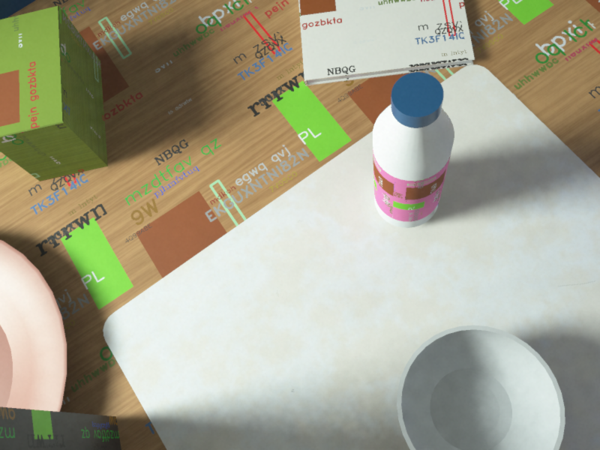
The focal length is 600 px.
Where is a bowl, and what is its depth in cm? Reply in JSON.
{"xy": [479, 394], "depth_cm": 43.4}
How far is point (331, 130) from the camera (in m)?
0.526
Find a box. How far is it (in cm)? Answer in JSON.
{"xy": [50, 96], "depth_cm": 47.6}
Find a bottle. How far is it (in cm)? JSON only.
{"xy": [412, 151], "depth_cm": 37.2}
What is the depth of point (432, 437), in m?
0.422
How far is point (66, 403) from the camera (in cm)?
47.5
